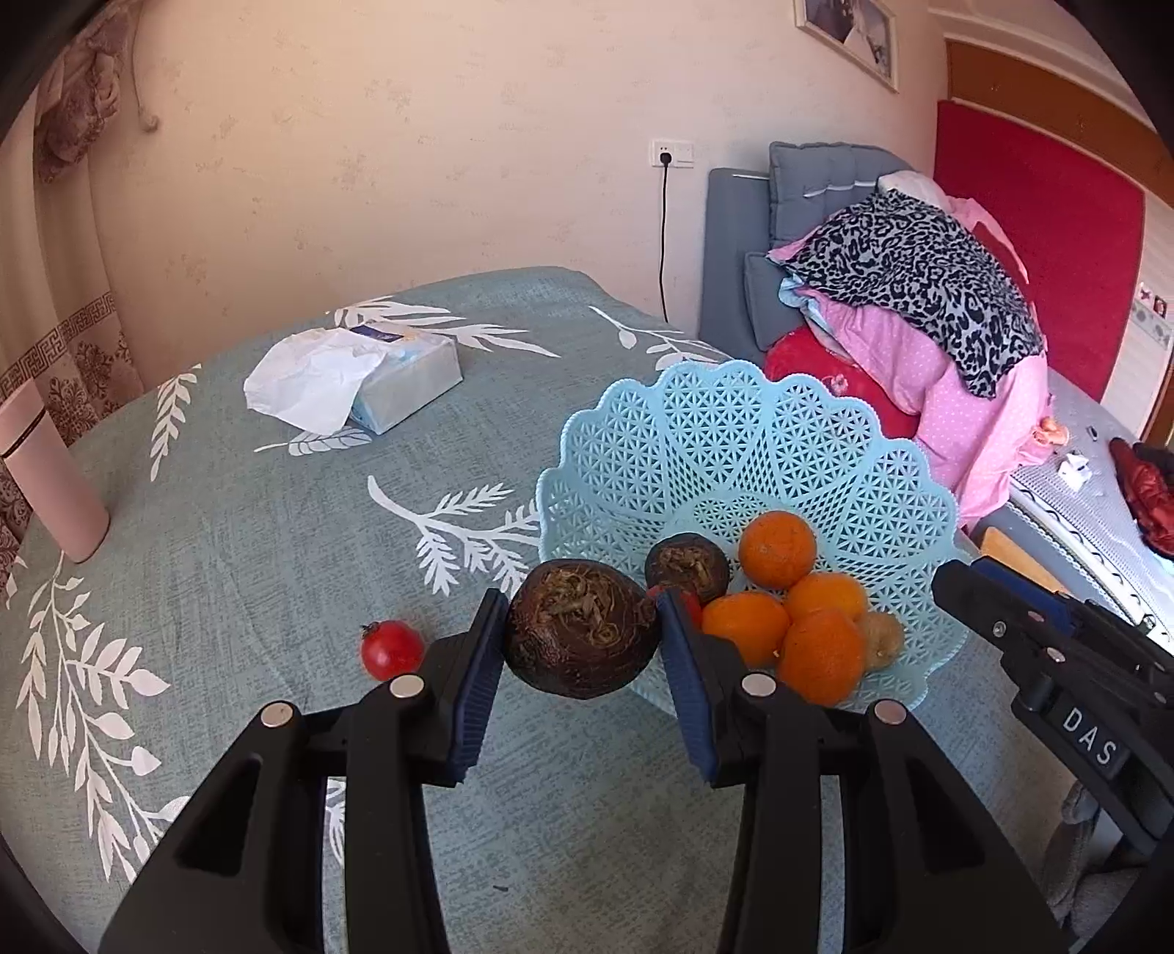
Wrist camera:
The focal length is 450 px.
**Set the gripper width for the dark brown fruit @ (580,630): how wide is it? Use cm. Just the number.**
3.8

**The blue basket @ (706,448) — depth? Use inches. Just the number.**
10.6

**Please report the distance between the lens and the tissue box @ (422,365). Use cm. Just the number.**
31.9

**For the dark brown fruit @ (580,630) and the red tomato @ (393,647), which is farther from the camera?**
red tomato

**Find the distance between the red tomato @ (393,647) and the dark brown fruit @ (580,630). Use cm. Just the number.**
11.1

